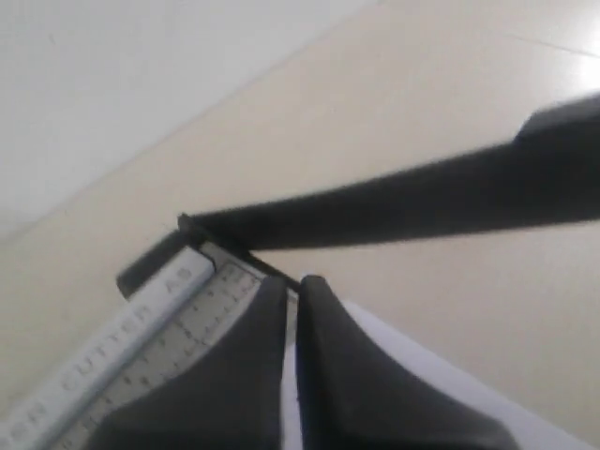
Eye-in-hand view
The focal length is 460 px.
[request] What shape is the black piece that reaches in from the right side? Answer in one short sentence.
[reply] It is a long bar that narrows towards its left end.
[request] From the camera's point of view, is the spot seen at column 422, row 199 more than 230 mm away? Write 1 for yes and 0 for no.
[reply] 0
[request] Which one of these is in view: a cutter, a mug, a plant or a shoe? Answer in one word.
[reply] Cutter
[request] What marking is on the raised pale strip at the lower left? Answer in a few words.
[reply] Dark capital letters
